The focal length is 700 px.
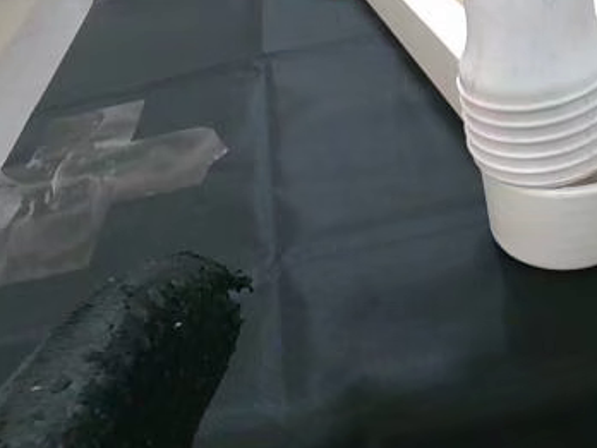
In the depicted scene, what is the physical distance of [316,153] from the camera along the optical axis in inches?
13.14

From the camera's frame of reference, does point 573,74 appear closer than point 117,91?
Yes

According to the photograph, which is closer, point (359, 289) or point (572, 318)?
point (572, 318)

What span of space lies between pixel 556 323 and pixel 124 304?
6.91 inches

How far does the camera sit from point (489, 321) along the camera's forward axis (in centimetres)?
22.8

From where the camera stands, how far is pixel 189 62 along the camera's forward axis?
45.3 cm

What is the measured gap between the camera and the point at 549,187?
212mm

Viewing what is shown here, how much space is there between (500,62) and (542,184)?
1.65 inches

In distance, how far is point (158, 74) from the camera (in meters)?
0.451

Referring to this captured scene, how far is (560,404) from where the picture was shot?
0.210 meters

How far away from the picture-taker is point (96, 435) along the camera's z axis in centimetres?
6.6

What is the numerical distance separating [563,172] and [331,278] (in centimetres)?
9.8

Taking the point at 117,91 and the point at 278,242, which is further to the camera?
the point at 117,91

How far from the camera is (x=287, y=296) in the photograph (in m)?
0.265

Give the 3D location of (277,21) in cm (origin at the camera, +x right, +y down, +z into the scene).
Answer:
(-1.4, -13.5, 47.0)

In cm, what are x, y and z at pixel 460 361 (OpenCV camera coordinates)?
(5.2, 4.4, 22.1)

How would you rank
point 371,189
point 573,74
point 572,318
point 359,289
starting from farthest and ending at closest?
point 371,189
point 359,289
point 572,318
point 573,74

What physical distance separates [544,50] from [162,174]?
218 millimetres

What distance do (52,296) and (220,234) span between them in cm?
7.2

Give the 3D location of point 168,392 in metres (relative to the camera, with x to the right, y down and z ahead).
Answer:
(-0.014, 0.019, 0.080)

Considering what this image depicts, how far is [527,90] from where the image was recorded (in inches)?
7.60

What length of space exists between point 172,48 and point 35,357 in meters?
0.429

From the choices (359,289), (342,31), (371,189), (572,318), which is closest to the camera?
(572,318)
